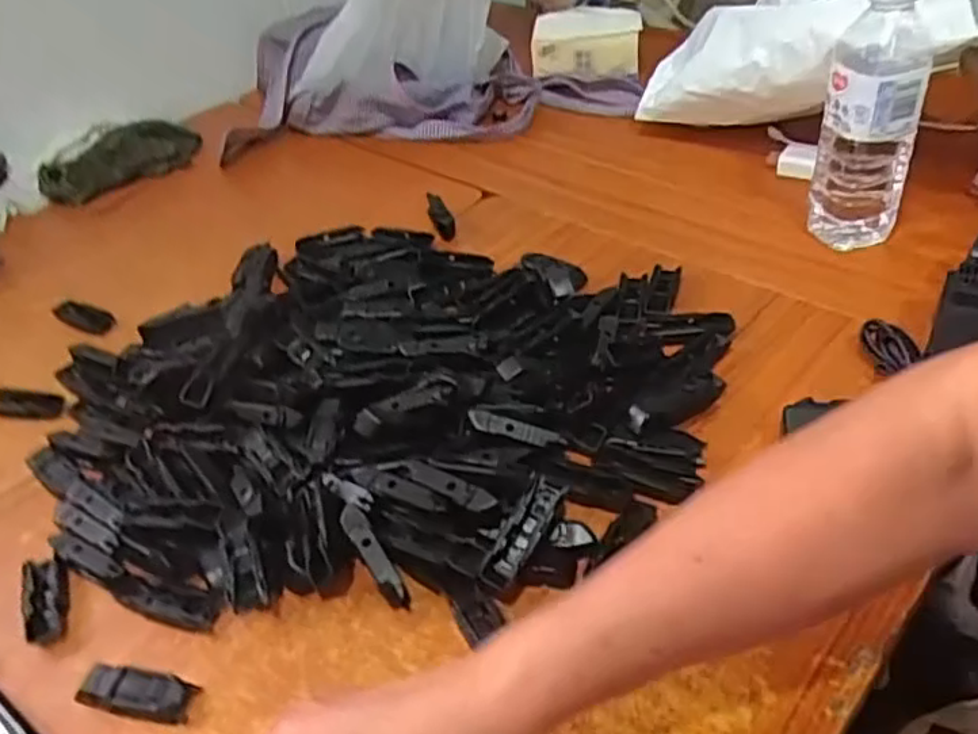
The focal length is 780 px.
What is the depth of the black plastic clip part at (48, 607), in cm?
46.6
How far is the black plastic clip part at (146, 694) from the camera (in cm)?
41.5
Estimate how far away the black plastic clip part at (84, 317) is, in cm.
69.2
